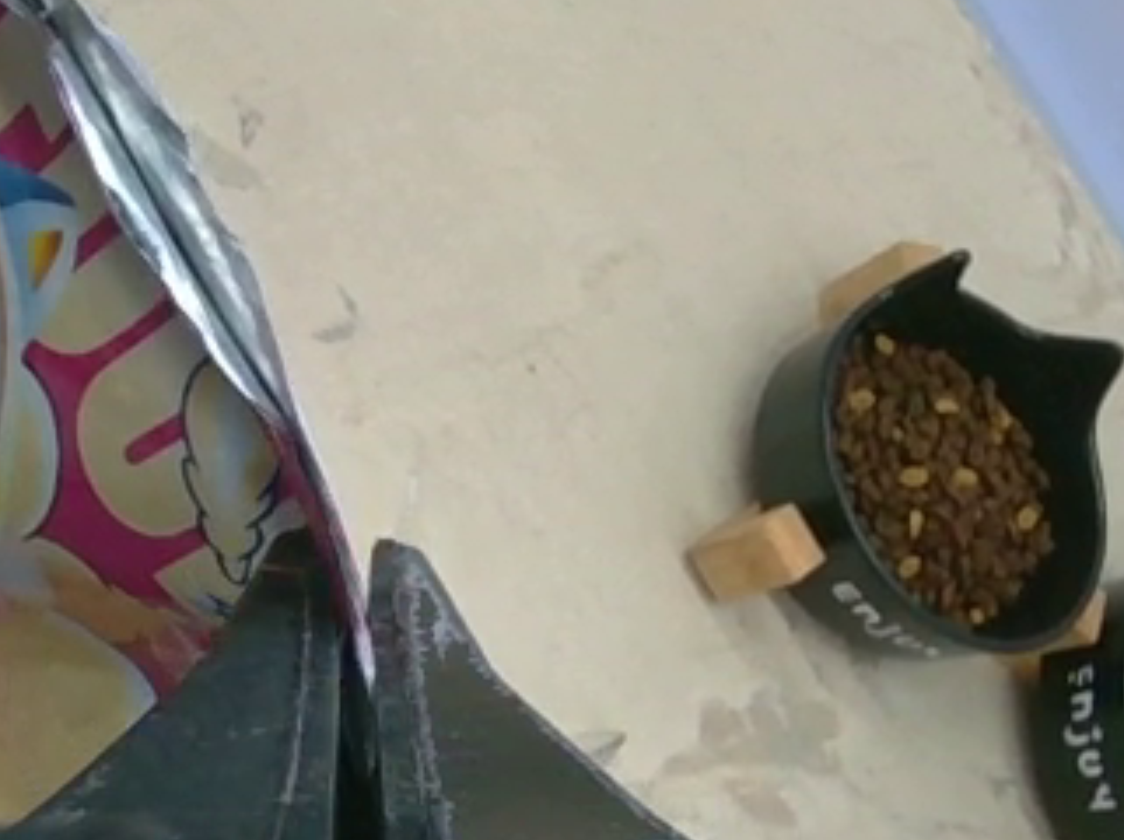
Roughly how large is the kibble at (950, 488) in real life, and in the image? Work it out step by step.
Physical size ~ 10.3 cm
Edge pixels: (860, 337), (1017, 598)
Size in pixels = sqrt((1017 - 860)**2 + (598 - 337)**2) = 305 px
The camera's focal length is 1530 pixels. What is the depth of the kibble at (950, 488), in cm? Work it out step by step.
Depth = focal length * physical size / size in pixels = 1530 * 10.3 / 305 = 51.7 cm
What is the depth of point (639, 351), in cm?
52.6
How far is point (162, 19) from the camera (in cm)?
48.4
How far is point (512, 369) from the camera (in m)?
0.500
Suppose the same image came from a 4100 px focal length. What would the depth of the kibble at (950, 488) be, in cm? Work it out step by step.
Depth = focal length * physical size / size in pixels = 4100 * 10.3 / 305 = 138.5 cm
